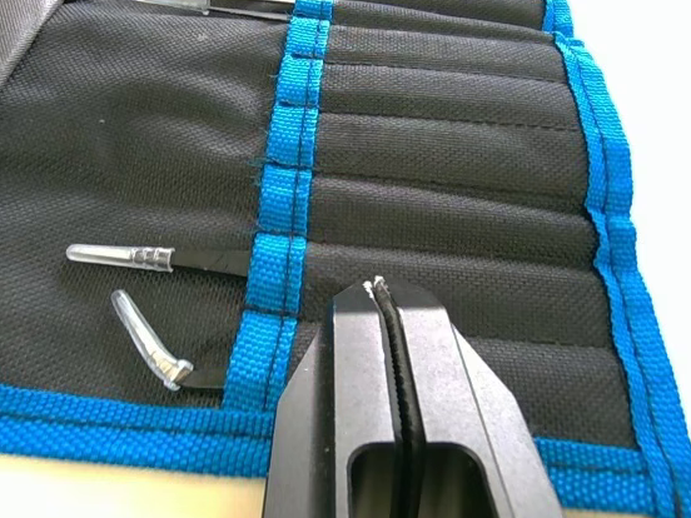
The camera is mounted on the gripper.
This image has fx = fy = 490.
closest between pixel (x=383, y=406) and pixel (x=625, y=139)	pixel (x=383, y=406)
3D distance between pixel (x=71, y=370) and pixel (x=383, y=406)	7.2 cm
depth excess of pixel (x=209, y=75) over pixel (x=71, y=370)	3.8 cm
further back: pixel (x=521, y=254) or pixel (x=268, y=6)	pixel (x=268, y=6)
depth to pixel (x=401, y=123)	13.2 cm
est. distance pixel (x=625, y=139) to pixel (x=268, y=6)	11.4 cm
3D distance between pixel (x=209, y=75) and pixel (x=401, y=123)	5.6 cm
